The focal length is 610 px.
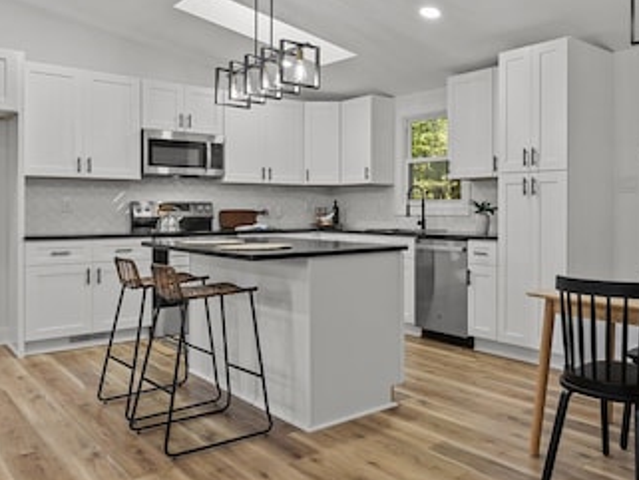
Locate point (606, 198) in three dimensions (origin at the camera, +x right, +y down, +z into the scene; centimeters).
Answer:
(213, -31, 424)

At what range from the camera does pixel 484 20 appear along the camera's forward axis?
13.8ft

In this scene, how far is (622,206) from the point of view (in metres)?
4.22

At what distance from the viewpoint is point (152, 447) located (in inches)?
124

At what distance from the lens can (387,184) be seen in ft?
20.8

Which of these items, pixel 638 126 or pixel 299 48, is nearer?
pixel 299 48

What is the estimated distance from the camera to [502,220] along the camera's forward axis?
14.9ft

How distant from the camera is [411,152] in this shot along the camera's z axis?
6.19 m

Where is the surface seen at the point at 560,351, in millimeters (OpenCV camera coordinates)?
(1737, 803, 4195)

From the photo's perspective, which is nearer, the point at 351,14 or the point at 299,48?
the point at 299,48

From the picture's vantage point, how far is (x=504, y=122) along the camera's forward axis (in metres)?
4.48

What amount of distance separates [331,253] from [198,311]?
1486mm

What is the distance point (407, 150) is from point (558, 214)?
2.39 m

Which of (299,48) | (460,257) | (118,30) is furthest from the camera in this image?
(118,30)

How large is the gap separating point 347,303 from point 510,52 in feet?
7.87

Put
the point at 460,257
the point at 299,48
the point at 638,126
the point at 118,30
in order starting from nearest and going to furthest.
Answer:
the point at 299,48
the point at 638,126
the point at 460,257
the point at 118,30

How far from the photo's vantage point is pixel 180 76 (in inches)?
244

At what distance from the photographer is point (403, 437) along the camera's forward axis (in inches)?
120

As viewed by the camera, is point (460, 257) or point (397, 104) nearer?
point (460, 257)

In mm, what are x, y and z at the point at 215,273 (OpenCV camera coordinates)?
(-632, 209, 4140)

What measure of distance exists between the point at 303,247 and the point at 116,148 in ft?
9.36

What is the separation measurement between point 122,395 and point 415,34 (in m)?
3.27

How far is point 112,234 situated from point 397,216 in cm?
264
